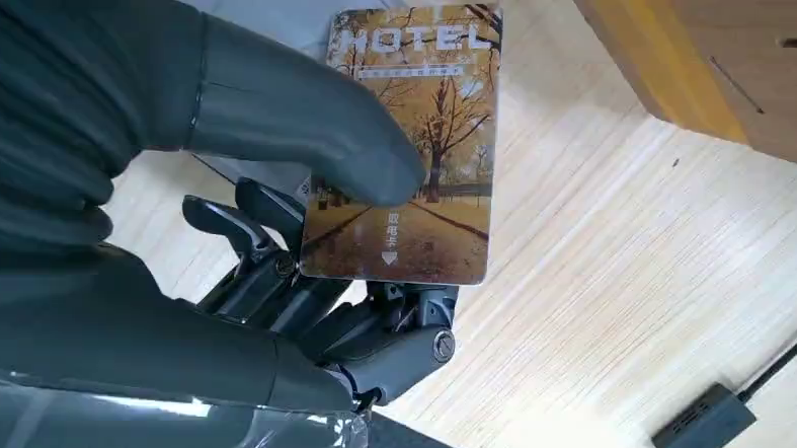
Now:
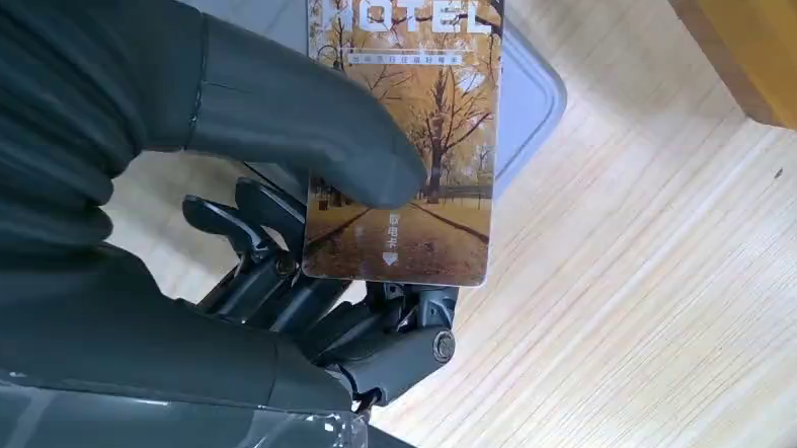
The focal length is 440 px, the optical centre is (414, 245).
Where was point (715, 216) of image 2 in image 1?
[621, 199]
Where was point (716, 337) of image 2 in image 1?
[624, 304]
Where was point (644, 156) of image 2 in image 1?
[558, 145]
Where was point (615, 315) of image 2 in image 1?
[534, 285]
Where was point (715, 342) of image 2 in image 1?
[623, 309]
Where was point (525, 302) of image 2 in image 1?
hidden
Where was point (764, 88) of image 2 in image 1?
[654, 89]
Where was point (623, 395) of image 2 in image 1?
[543, 356]
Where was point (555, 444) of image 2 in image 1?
[483, 399]
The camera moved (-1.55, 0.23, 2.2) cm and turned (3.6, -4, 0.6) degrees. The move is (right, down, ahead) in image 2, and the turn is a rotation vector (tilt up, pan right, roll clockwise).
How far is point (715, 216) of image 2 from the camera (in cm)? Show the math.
Match in image 1: (621, 199)
Lens distortion: small
Without the rotation = (621, 199) rotated by (-3.6, 4, -0.6) degrees = (658, 223)
Parallax in x = 658 - 715 = -57 px
Pixels from centre = 658 - 414 = 244 px
Depth = (focal length · move right - pixels from centre · move ahead) / parallax = (440 · (-1.55) - 244 · 2.2) / (-57) = (-682 - 536.8) / (-57) = -1218.8 / (-57) = 21.4 cm
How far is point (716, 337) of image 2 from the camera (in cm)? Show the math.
Match in image 1: (624, 304)
Lens distortion: small
Without the rotation = (624, 304) rotated by (-3.6, 4, -0.6) degrees = (666, 333)
Parallax in x = 666 - 716 = -50 px
Pixels from centre = 666 - 414 = 252 px
Depth = (focal length · move right - pixels from centre · move ahead) / parallax = (440 · (-1.55) - 252 · 2.2) / (-50) = (-682 - 554.4) / (-50) = -1236.4 / (-50) = 24.7 cm
